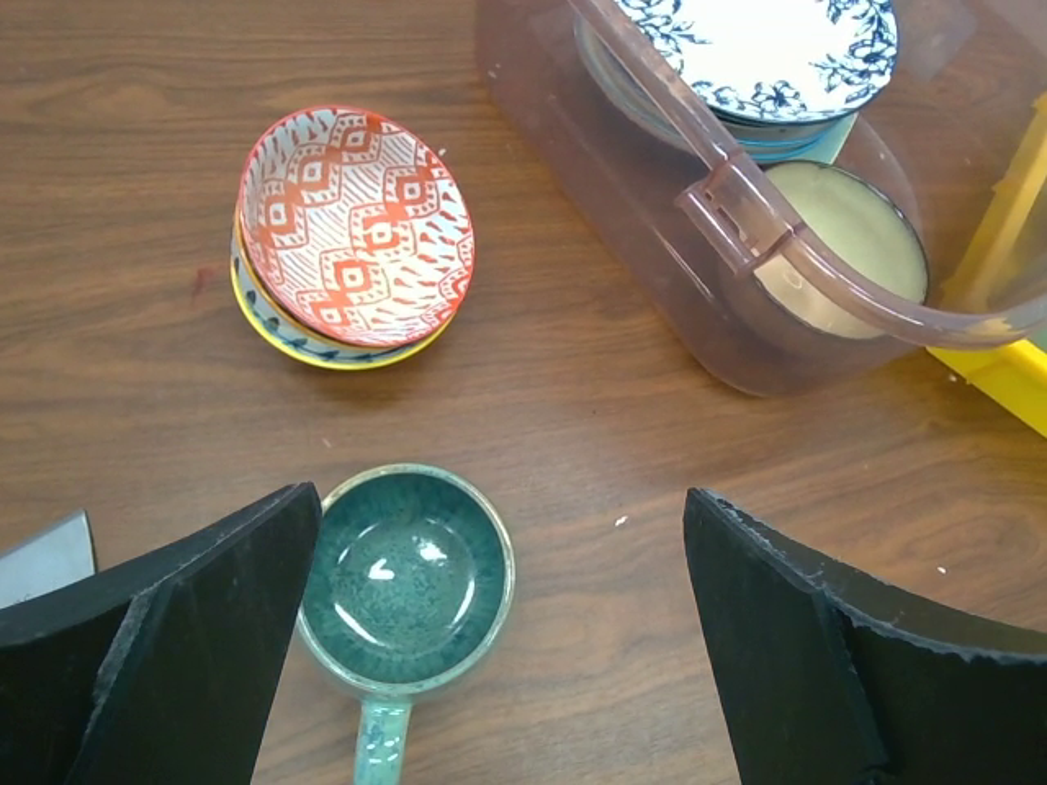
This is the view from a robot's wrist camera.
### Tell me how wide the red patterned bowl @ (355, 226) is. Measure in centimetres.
roughly 11.7cm

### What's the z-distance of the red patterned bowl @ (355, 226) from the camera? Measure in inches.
roughly 13.7in

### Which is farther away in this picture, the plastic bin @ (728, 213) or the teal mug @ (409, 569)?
the teal mug

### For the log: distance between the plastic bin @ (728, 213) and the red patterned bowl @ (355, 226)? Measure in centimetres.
roughly 19.7cm

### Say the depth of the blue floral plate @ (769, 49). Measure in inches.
roughly 16.8in

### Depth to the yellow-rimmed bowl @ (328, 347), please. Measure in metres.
roughly 0.309m

